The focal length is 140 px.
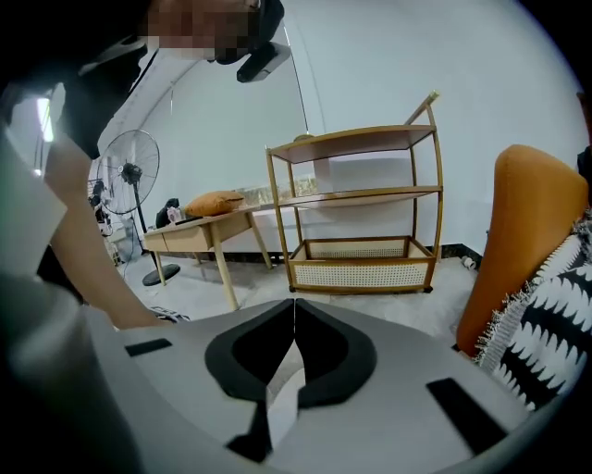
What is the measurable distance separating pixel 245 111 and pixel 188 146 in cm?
80.0

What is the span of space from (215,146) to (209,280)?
116.0 cm

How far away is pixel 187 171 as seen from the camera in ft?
4.06

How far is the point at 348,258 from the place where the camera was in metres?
0.80

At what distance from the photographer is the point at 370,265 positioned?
505mm

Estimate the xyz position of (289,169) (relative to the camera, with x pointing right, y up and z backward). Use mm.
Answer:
(-39, 355, -730)

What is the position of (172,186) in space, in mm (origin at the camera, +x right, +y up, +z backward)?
(-1587, 609, -1388)

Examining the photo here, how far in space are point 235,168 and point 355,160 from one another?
0.94m

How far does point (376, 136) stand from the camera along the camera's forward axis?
1.243 feet

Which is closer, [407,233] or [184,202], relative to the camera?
[407,233]

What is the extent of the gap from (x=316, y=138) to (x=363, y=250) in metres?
0.63

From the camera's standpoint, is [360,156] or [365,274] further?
[360,156]

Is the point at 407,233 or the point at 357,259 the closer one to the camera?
the point at 357,259

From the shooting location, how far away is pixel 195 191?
1.27 meters

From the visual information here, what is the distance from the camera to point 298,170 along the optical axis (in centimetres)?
94.2

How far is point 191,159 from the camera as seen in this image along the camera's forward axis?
3.857 feet

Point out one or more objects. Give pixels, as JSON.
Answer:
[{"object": "rattan shelf", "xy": [361, 204]}, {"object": "fan", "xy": [129, 175]}]

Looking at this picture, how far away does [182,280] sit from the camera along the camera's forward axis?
34.96 inches
